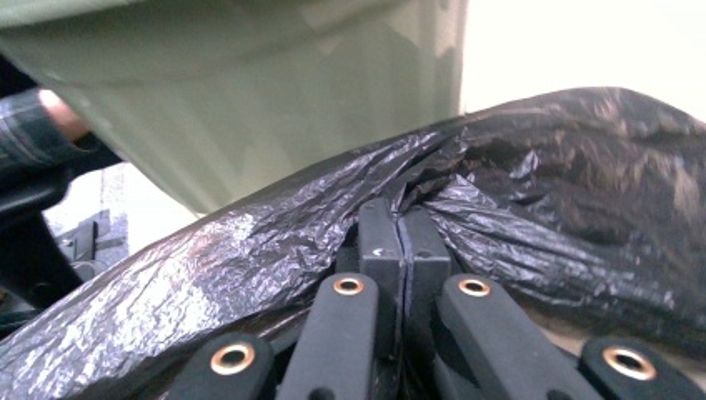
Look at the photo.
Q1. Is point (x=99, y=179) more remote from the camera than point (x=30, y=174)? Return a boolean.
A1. True

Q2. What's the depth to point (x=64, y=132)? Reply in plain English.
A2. It's about 14.2 in away.

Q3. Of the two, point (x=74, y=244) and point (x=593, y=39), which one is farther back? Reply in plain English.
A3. Point (x=74, y=244) is more distant.

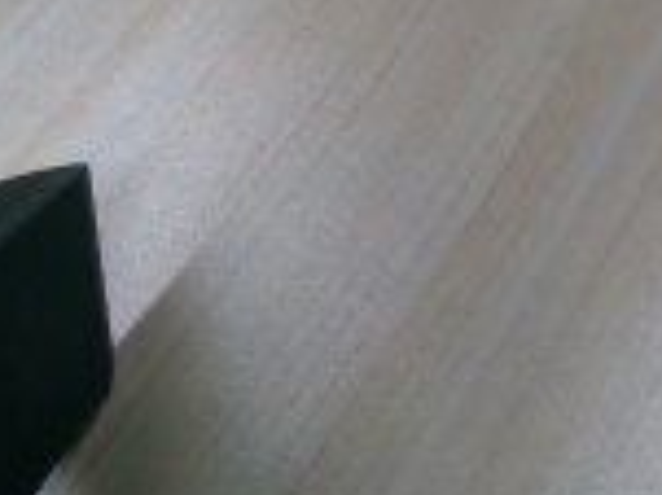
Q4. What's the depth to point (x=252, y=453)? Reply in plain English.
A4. It's about 3.9 in away.

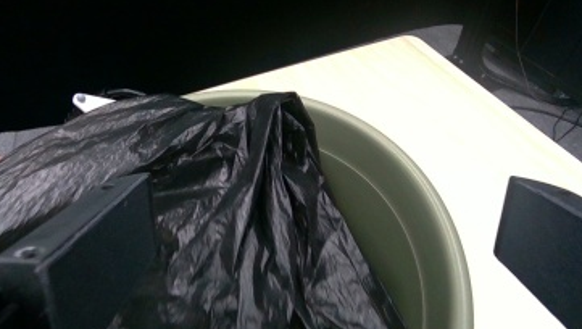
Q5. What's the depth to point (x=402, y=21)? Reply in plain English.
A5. It's about 56.6 in away.

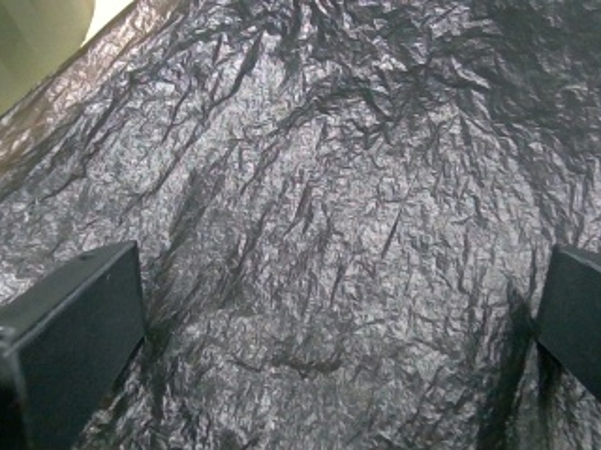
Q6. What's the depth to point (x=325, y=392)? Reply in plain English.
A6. It's about 3.8 in away.

